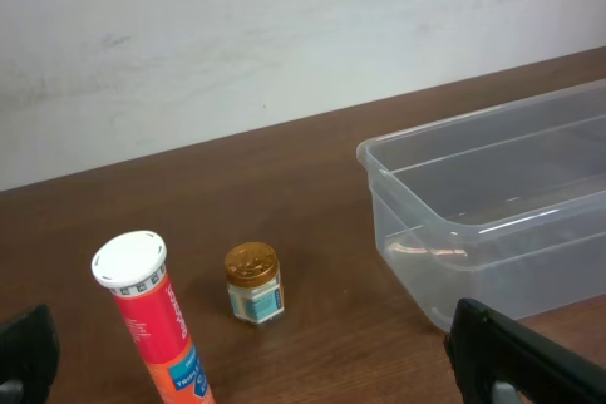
Suppose a lens blur is added that grows stronger with distance from the camera. Which of the white cap @ (132, 255) or the gold lid @ (251, 260) would be more blurred?
A: the gold lid B: the white cap
-> A
Which side of the white cap @ (132, 255), right or left from the camera's view, can a gripper come in from sideways with no risk of bumping the gold lid @ (251, 260)?
A: right B: left
-> B
Suppose a depth-based mist overlay is applied to the picture. Which of the gold lid @ (251, 260) or the white cap @ (132, 255) would be hidden less by the mist?
A: the white cap B: the gold lid
-> A
If the white cap @ (132, 255) were nudged slightly to the left from the camera's view, would the white cap @ (132, 255) and the gold lid @ (251, 260) end up closer together or further apart?
A: closer together B: further apart
-> B
